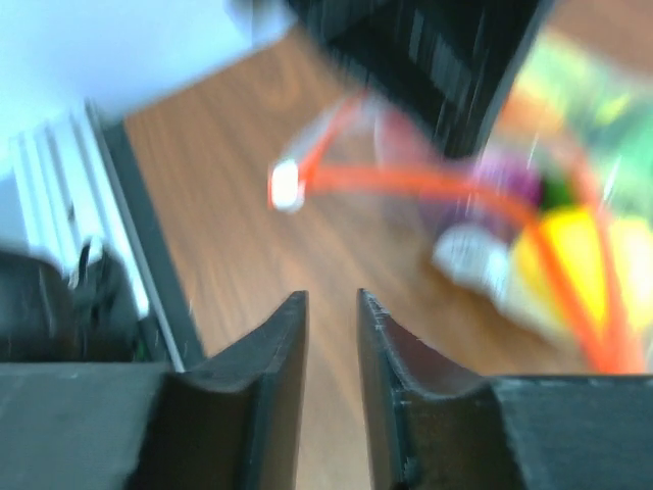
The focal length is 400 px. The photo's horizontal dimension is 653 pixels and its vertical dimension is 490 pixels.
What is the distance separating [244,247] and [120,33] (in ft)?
0.847

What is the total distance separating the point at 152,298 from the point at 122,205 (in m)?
0.107

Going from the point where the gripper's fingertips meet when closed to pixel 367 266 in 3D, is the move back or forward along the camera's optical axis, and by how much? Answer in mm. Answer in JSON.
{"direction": "forward", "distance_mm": 171}

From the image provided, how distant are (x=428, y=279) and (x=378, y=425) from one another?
0.778 feet

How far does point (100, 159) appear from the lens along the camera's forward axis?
411 mm

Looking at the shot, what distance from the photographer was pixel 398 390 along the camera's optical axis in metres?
0.062

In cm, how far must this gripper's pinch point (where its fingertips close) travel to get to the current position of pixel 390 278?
17.0

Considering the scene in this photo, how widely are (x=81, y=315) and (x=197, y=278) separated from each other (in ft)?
0.330

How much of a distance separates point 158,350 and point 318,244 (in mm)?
154

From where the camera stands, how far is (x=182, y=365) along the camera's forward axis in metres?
0.312

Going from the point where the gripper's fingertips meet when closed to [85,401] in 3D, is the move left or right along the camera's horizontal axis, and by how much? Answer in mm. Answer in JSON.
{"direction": "left", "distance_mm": 19}

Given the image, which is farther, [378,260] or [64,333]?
[378,260]

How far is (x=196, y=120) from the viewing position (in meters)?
0.414

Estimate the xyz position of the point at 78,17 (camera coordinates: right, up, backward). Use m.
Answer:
(-0.239, 0.217, -0.369)

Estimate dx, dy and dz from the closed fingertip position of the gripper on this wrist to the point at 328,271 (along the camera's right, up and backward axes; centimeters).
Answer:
(-0.4, 0.2, -17.5)

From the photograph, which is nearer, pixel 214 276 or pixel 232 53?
pixel 214 276

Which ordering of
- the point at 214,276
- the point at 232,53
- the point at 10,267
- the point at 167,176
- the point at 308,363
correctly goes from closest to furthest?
the point at 10,267 < the point at 308,363 < the point at 214,276 < the point at 167,176 < the point at 232,53

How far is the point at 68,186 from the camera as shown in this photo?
402 mm

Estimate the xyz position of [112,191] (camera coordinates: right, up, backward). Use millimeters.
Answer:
(-218, 59, -392)

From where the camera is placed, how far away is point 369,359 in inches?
3.82

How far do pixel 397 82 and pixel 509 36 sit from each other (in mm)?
31

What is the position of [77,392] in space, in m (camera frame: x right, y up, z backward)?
(-0.021, -0.012, -0.033)

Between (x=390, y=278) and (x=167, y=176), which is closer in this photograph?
(x=390, y=278)

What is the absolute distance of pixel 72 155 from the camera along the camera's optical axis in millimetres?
418

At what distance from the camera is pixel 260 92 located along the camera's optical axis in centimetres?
41.5

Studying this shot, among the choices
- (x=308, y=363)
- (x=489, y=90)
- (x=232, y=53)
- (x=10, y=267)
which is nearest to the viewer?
(x=489, y=90)

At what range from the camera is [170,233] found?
0.363 metres
